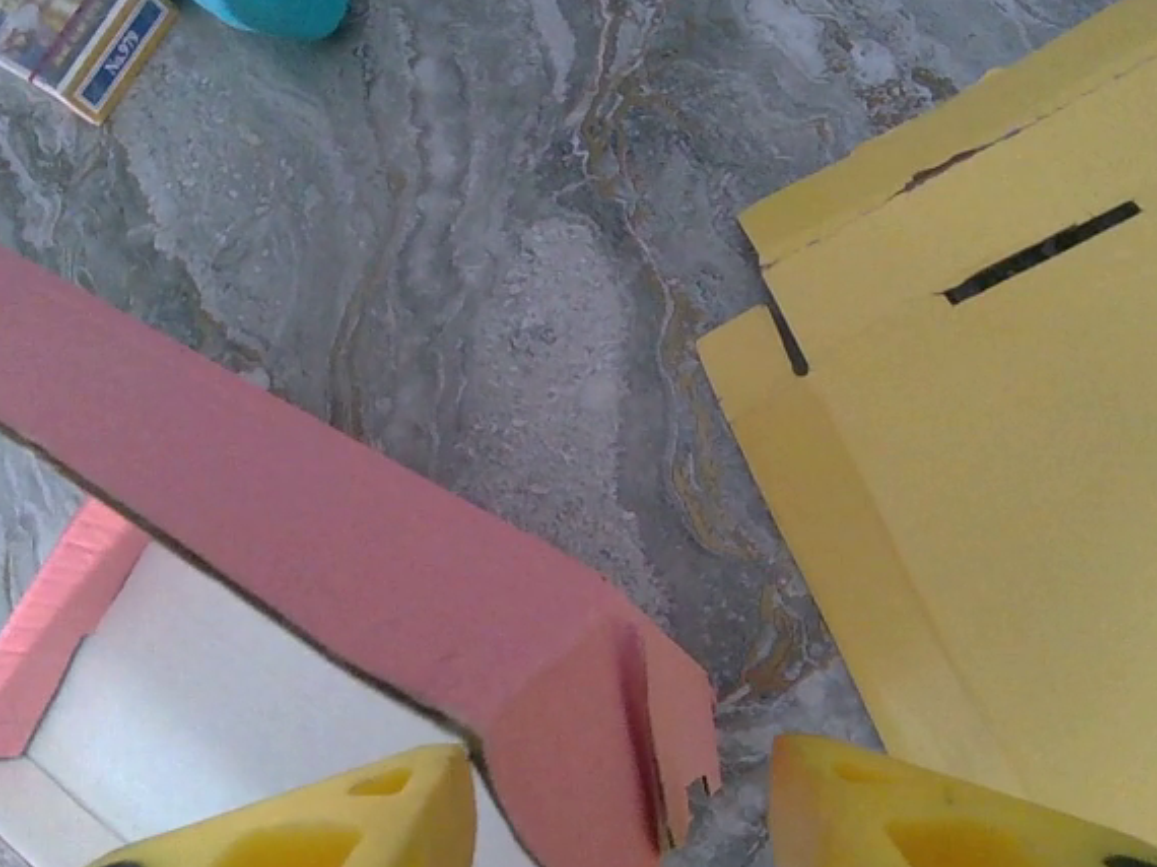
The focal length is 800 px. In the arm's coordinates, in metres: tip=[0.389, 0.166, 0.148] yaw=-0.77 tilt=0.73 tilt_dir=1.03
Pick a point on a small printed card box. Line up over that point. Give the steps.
Small printed card box: pixel (63, 39)
Going straight down, the gripper lands at: (718, 727)
Gap right in the image ≈ -0.242 m
Gap up in the image ≈ 0.264 m
Image right, in the arm's axes = (cos(yaw), sin(yaw)) = (cos(-0.77), sin(-0.77)) = (0.718, -0.696)
Image up, in the arm's axes = (-sin(yaw), cos(yaw)) = (0.696, 0.718)
Move = gap right · image right + gap up · image up = -0.242 · (0.718, -0.696) + 0.264 · (0.696, 0.718) = (0.010, 0.358) m
New position = tip + move = (0.389, 0.166) + (0.010, 0.358) = (0.399, 0.524) m
Distance to move = √(0.010² + 0.358²) = 0.358 m
Already lined up (within 0.02 m)? 0.358 ≥ 0.02, so no
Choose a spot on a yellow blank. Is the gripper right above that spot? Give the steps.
Yellow blank: pixel (1038, 394)
Going straight down, the gripper lands at: (718, 727)
Gap right in the image ≈ 0.086 m
Gap up in the image ≈ 0.079 m
Image right, in the arm's axes = (cos(yaw), sin(yaw)) = (cos(-0.77), sin(-0.77)) = (0.718, -0.696)
Image up, in the arm's axes = (-sin(yaw), cos(yaw)) = (0.696, 0.718)
Move = gap right · image right + gap up · image up = 0.086 · (0.718, -0.696) + 0.079 · (0.696, 0.718) = (0.117, -0.003) m
New position = tip + move = (0.389, 0.166) + (0.117, -0.003) = (0.506, 0.163) m
Distance to move = √(0.117² + (-0.003)²) = 0.117 m
Lined up (within 0.02 m)? 0.117 ≥ 0.02, so no
